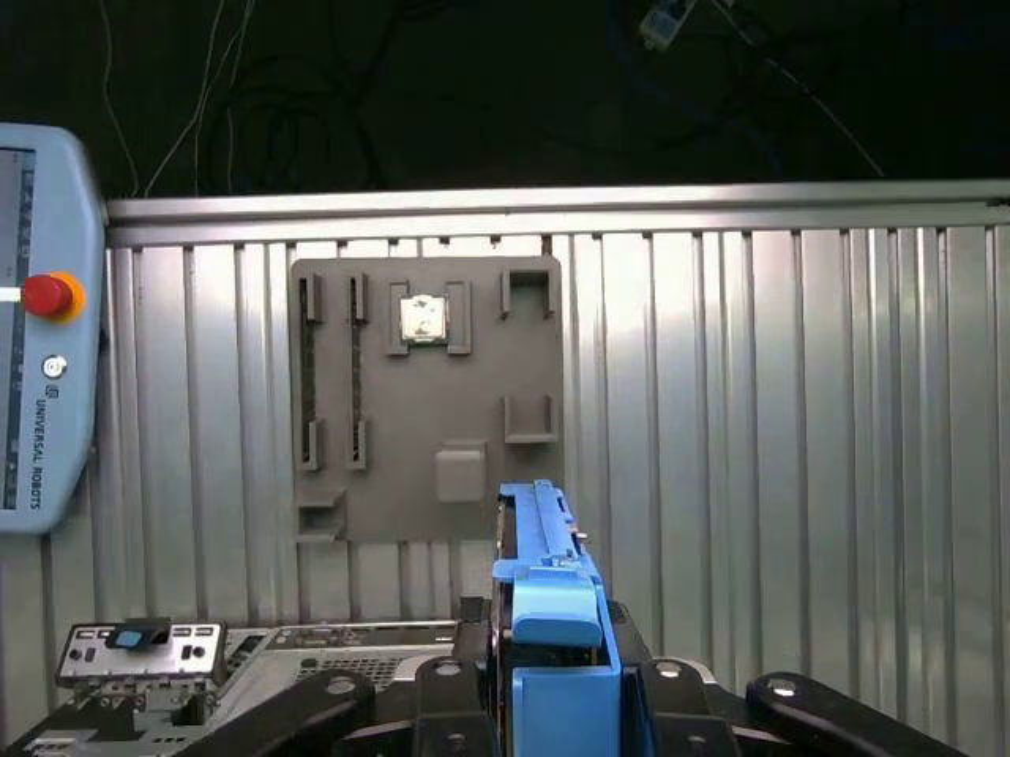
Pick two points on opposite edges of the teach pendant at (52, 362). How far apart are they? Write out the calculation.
Actual size: about 28.7 cm
Opposite edges: (52, 128), (52, 527)
Size in pixels = 527 - 128 = 399 px
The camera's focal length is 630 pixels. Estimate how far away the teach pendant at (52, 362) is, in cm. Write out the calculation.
Depth = focal length * actual size / size in pixels = 630 * 28.7 / 399 = 45.3 cm
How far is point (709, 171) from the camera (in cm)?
131.6
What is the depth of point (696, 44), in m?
1.303
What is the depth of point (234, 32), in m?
1.288
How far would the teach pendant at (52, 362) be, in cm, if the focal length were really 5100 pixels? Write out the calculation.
Depth = focal length * actual size / size in pixels = 5100 * 28.7 / 399 = 366.8 cm
